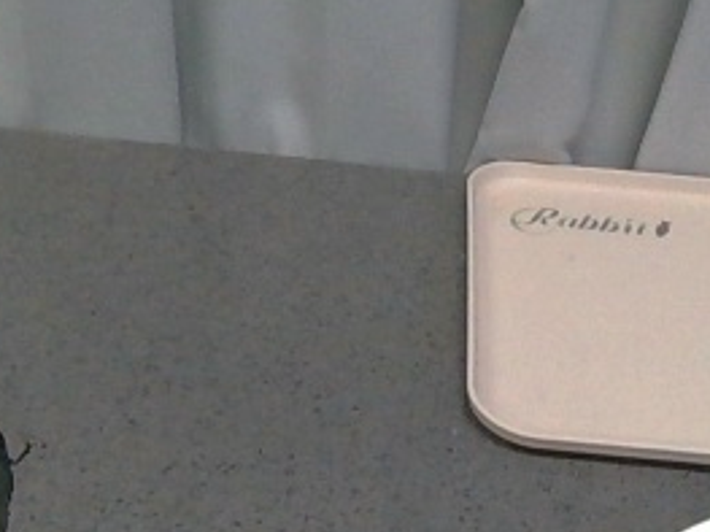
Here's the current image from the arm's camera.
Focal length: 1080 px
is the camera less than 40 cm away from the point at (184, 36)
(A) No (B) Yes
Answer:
A
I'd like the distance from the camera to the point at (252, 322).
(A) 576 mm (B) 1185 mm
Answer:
A
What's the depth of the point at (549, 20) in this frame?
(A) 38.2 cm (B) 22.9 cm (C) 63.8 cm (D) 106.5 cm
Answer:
C
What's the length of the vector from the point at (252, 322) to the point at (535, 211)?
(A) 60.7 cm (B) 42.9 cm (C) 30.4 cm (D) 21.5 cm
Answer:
D
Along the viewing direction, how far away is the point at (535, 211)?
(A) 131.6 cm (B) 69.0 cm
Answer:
B
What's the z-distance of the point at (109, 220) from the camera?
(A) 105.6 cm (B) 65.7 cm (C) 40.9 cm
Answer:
B
